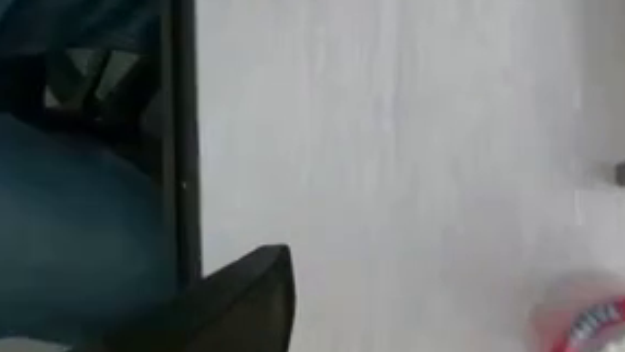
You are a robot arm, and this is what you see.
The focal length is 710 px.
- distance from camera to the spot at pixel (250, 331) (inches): 3.6
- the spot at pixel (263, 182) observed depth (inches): 14.7
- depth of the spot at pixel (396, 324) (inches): 13.8
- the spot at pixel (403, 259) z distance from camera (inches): 13.9
